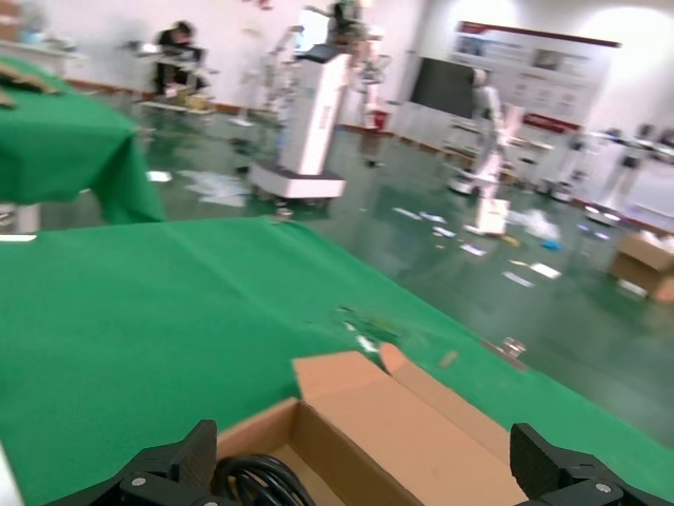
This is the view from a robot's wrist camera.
<question>Which would the camera see as farther away: the surface at [532, 342] or the surface at [116, 156]?</question>
<answer>the surface at [532, 342]</answer>
<question>Depth of the surface at [615, 18] from the viewer? Roughly is fine.</question>
<answer>4.4 meters</answer>
<question>quick check: the surface at [231, 187] or the surface at [147, 103] closer to cam?</question>
<answer>the surface at [231, 187]</answer>
<question>please estimate depth for the surface at [600, 248]
Roughly is fine.</question>
<answer>3.9 meters</answer>
<question>i need the depth for the surface at [268, 274]
Roughly is fine.</question>
<answer>0.7 meters</answer>
